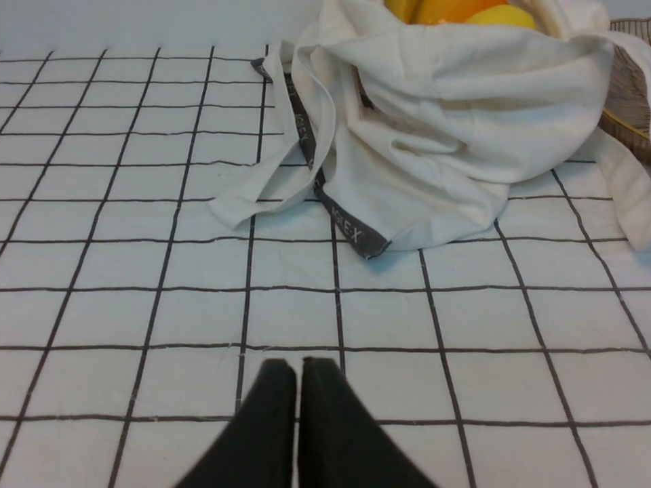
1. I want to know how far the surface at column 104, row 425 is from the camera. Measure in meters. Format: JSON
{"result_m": 0.259}
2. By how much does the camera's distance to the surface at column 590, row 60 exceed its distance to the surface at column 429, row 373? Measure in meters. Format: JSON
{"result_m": 0.074}
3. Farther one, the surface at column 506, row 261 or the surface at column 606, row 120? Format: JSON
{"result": "surface at column 606, row 120"}
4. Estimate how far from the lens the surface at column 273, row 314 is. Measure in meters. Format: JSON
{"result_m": 0.309}
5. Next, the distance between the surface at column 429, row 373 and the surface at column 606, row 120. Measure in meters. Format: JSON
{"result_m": 0.223}
